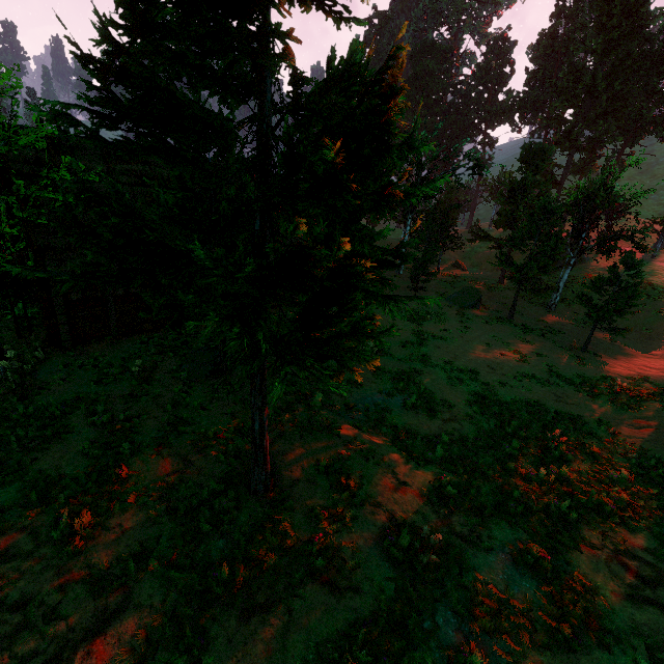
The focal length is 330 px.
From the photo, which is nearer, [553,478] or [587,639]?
[587,639]

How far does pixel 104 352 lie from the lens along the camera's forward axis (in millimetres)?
13523

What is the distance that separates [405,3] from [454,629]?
103443 mm

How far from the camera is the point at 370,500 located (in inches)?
308

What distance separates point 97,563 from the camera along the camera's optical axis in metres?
6.34

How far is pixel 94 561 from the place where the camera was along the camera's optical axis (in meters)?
6.37

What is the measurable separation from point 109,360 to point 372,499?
1138 centimetres

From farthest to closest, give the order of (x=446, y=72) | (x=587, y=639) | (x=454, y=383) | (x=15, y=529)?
(x=446, y=72) > (x=454, y=383) > (x=15, y=529) > (x=587, y=639)

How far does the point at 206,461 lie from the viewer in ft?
28.5

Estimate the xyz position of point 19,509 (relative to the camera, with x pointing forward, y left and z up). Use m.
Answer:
(7.20, 6.78, -3.86)

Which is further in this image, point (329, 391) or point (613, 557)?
point (329, 391)

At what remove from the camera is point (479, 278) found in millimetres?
38344

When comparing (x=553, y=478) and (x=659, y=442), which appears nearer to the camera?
(x=553, y=478)

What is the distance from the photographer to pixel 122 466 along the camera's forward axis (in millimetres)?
8242

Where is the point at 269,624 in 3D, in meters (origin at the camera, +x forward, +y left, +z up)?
(5.50, 1.04, -4.84)

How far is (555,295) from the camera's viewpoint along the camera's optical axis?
28500 millimetres

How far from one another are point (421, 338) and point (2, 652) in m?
18.6

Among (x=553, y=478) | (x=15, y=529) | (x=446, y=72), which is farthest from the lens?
(x=446, y=72)

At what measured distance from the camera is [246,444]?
9.06 metres

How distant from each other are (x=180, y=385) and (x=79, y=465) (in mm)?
3776

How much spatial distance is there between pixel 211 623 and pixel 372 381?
395 inches

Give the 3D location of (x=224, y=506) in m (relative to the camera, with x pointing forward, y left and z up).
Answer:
(7.27, 2.35, -3.83)

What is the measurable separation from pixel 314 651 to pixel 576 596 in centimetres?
513
